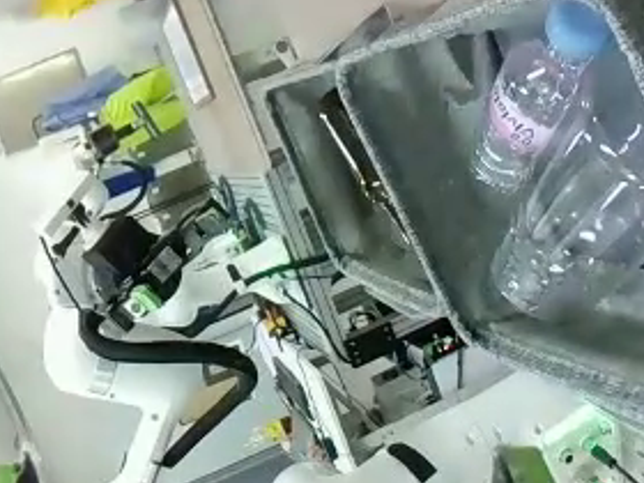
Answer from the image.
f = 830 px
What's the distance from my viewpoint to pixel [56, 42] in cm? 521.0
Which is more close to camera, pixel [479, 247] or pixel [233, 129]? pixel [479, 247]
From where this photo was taken, how far away is pixel [571, 203] in cm? 46.3
Who's closer to the camera, pixel [548, 346] or pixel [631, 28]? pixel [631, 28]
If I drew a straight line from pixel [56, 42] to pixel [548, 346], how long would it be in cm? 526.2
Estimate the distance from the camera to pixel [557, 405]. [cm] 88.2
